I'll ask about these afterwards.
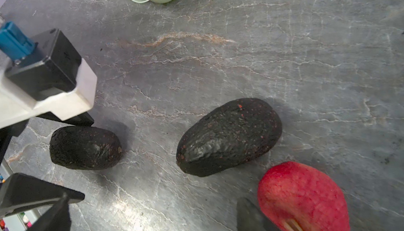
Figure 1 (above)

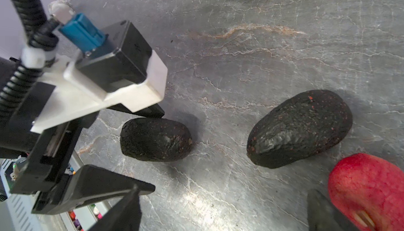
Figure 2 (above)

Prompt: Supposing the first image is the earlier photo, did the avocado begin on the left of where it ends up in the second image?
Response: yes

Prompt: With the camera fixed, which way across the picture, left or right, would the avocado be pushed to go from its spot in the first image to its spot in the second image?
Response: right

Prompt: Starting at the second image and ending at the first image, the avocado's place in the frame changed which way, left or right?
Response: left

